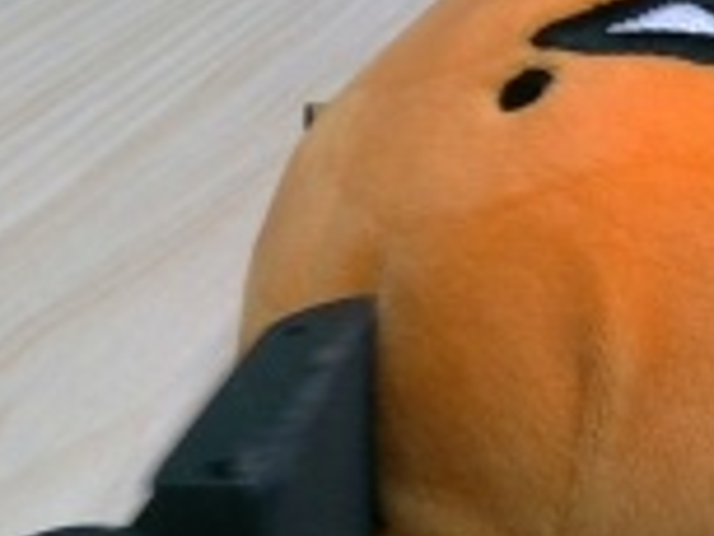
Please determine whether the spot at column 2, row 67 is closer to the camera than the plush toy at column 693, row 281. nope
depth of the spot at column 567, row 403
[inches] approx. 3.1 inches
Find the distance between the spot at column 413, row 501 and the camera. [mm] approx. 88 millimetres
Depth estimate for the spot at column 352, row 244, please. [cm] approx. 9.5 centimetres
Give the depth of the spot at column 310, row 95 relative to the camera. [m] approx. 0.260 metres
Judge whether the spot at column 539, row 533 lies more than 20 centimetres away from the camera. nope
